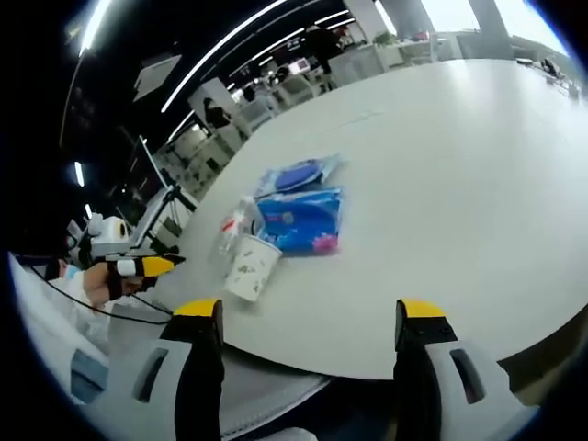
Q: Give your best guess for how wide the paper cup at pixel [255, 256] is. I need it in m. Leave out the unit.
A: 0.049
